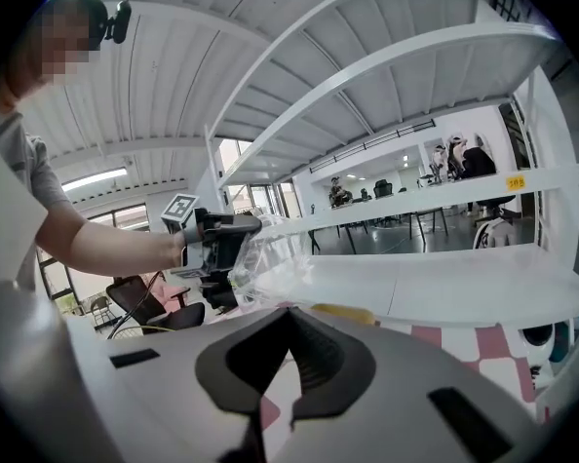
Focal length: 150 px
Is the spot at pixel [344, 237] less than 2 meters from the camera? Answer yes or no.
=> no
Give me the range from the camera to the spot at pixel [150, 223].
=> approx. 2.59 meters
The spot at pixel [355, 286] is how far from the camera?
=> approx. 0.64 meters
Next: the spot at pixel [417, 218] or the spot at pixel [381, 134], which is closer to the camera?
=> the spot at pixel [381, 134]
